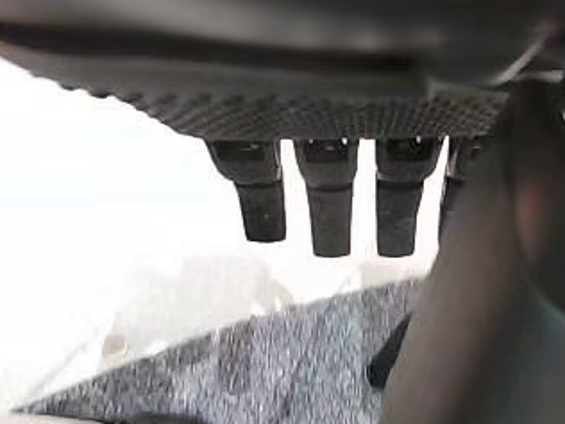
does the camera sit more than 39 mm from the spot at (483,110)
Return a boolean. true
Give the depth of the spot at (512,381) relative to the camera. I need it in millimetres. 44 mm
Relative to the camera, is the spot at (286,287) nearer than the spot at (236,122)? Return a boolean. false
i need the depth for the spot at (54,258)
I need it in millimetres. 630 mm
Measured from the camera, is the spot at (9,396) farther than the spot at (295,281)? Return a boolean. false
